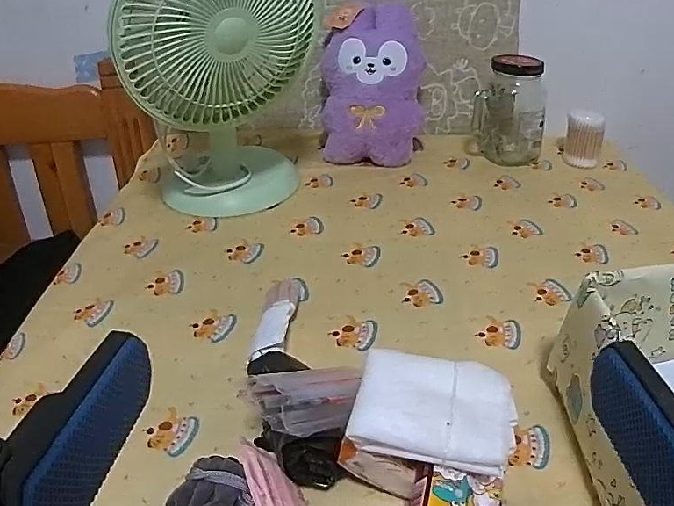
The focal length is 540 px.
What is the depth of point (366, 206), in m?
0.62
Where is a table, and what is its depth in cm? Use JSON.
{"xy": [449, 235], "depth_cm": 55.7}
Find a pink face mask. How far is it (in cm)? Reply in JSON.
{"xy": [285, 502], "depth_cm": 25.6}
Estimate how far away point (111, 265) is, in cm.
49.7
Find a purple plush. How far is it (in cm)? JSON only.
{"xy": [373, 88], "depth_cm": 68.8}
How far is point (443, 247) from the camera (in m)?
0.54
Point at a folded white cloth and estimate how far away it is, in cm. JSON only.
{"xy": [433, 409], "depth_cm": 27.2}
